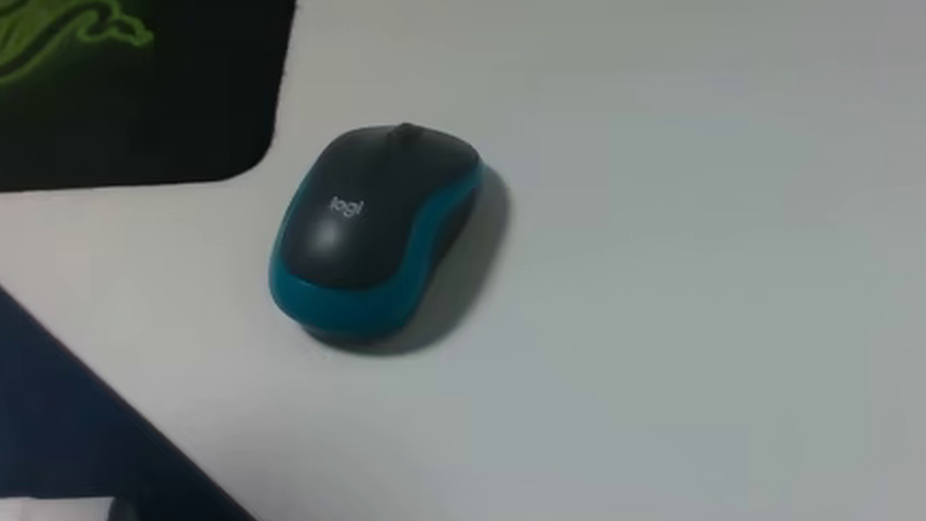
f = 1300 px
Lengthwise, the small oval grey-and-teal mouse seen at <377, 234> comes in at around 8cm.
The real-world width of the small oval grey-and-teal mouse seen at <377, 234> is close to 5cm.
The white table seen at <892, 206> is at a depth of 47cm.
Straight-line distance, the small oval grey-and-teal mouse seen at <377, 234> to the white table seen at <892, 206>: 18cm.
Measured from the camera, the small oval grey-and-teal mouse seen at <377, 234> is 43cm away.
